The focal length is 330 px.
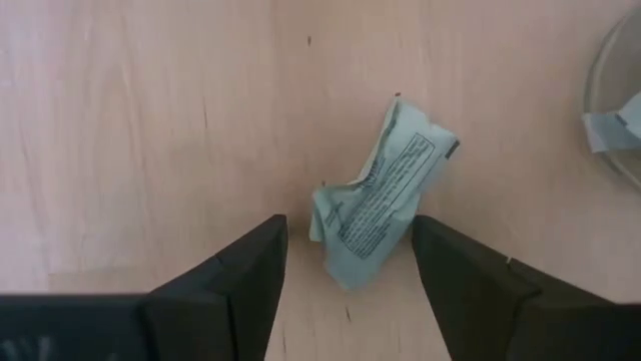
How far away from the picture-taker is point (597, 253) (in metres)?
0.101

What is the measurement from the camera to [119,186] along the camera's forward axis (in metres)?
0.108

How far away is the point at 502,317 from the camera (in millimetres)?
62

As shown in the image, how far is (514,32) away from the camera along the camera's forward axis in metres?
0.096

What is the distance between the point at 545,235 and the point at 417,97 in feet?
0.194

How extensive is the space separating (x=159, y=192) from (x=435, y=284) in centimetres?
9.0

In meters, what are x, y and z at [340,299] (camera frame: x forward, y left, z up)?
(0.108, -0.006, -0.039)

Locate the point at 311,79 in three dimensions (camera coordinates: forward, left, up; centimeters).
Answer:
(10.1, 0.3, 3.1)

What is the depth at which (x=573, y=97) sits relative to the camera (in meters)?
0.097

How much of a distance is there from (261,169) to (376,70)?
4.7cm

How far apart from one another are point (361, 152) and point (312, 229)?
1.12 inches

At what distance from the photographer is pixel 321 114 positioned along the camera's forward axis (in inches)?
4.02

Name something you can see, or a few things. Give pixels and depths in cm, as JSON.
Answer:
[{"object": "wide translucent white plastic cup", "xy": [613, 111], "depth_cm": 9.4}, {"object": "pale wooden tabletop", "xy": [151, 111], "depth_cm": 10.5}]

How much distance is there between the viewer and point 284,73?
10.1 cm

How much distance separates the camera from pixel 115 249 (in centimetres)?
10.8
